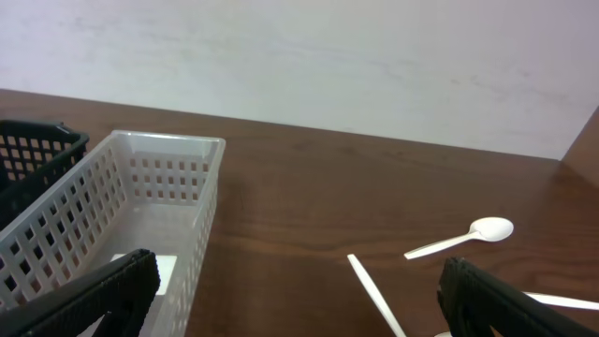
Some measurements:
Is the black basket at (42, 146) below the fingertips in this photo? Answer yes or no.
No.

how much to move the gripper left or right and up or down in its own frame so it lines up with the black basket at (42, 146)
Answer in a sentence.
To center the black basket at (42, 146) on the tool axis, the gripper moves 28.4 cm to the left and 4.7 cm down.

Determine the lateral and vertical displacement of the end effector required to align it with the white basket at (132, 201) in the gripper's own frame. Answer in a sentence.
It's 20.1 cm to the left and 11.9 cm down in the gripper's frame.

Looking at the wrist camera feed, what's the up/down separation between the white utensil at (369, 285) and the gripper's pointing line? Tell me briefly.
Looks like 16.5 cm down.

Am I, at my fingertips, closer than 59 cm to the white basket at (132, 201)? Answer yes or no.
yes

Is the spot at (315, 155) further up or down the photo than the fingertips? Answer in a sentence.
In the photo, the spot at (315, 155) appears further up.

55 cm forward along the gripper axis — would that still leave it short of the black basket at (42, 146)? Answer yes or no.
no

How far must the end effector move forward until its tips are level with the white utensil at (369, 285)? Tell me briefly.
15.9 cm in the pointing direction.

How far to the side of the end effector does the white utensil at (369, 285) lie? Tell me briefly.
About 7.3 cm to the right, I think.

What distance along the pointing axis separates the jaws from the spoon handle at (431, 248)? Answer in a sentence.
I'd say 21.9 cm.

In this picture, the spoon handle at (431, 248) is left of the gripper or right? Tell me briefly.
Hmm, right.

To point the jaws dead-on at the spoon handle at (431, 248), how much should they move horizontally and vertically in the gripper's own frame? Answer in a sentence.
To line the gripper up with the spoon handle at (431, 248) in its own frame, it should move 16.0 cm to the right and 16.8 cm down.

